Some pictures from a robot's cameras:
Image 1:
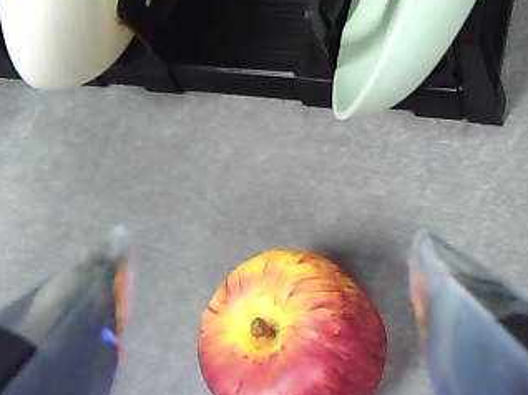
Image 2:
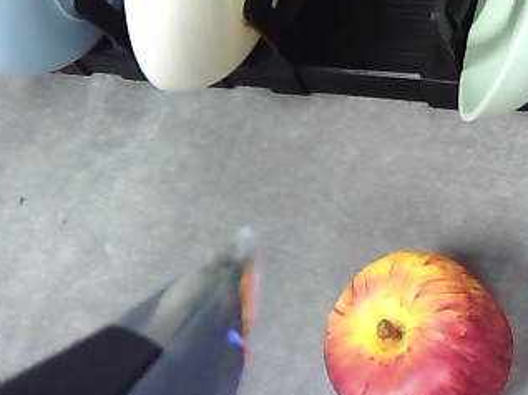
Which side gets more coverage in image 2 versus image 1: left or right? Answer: left
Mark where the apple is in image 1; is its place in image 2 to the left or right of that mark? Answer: right
